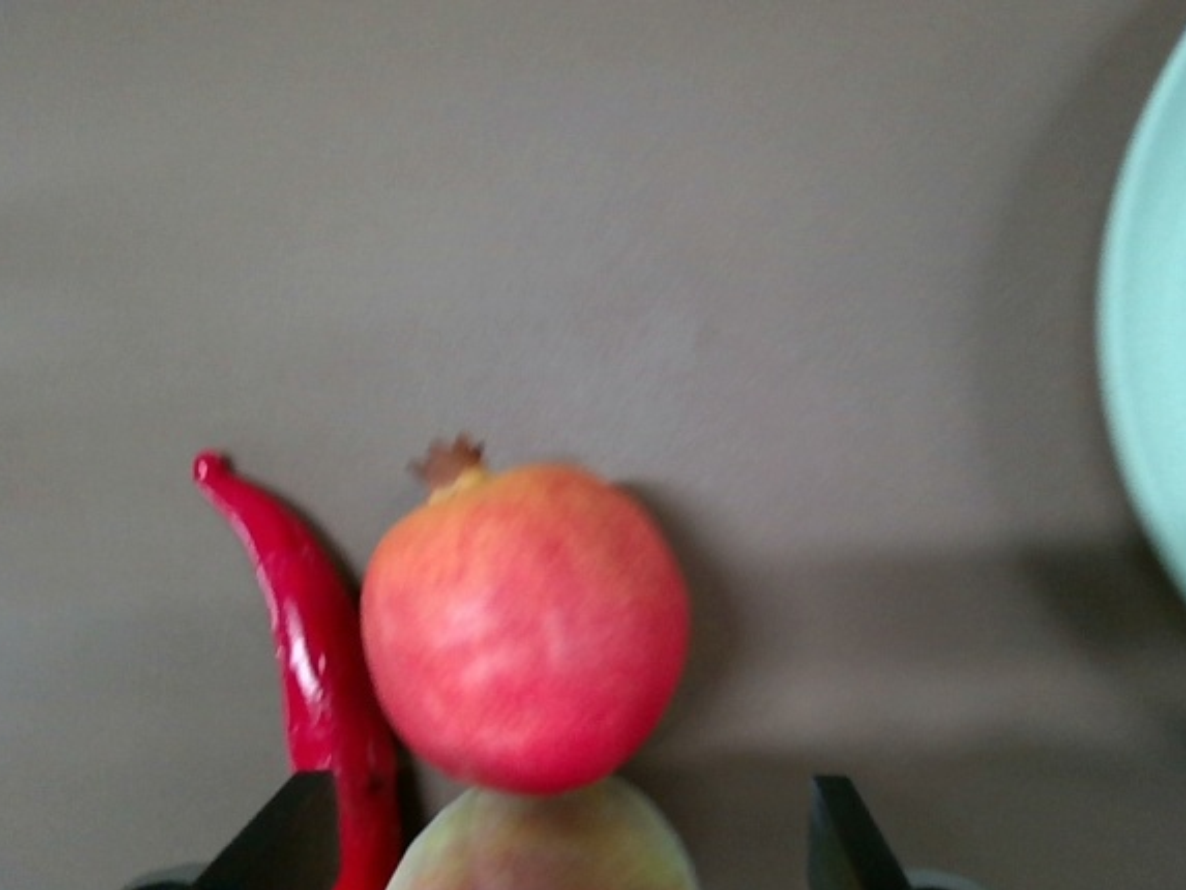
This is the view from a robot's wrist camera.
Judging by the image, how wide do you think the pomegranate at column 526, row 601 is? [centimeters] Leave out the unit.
7.7
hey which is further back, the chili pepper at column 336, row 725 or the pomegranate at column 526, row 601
chili pepper
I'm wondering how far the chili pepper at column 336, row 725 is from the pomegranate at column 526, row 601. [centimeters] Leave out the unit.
10.7
